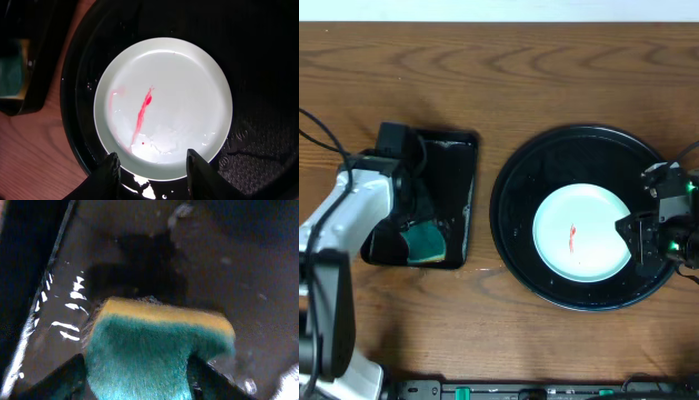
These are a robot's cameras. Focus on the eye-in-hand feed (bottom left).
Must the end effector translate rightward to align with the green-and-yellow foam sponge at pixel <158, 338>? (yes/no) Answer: yes
